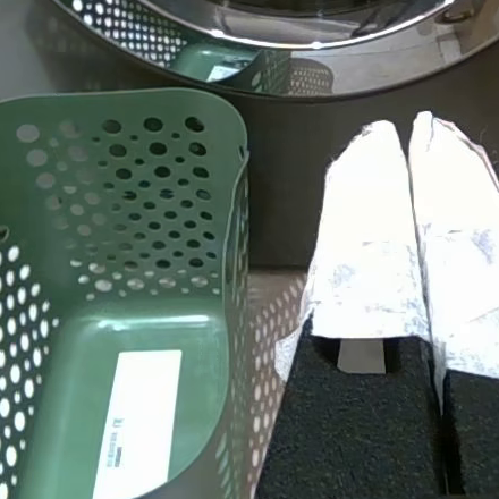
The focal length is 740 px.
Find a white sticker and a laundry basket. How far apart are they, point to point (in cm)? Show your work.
White sticker: pixel (133, 468), depth ≈ 72.4 cm
Laundry basket: pixel (22, 432), depth ≈ 71.9 cm
Gap across the image ≈ 11.4 cm
Depth gap = 72.4 - 71.9 = 0.5 cm
Straight-line distance = √(gap across the image² + depth gap²) = √(11.4² + 0.5²) = 11.4 cm
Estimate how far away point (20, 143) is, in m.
0.687
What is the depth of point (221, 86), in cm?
67.6
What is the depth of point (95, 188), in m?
0.739
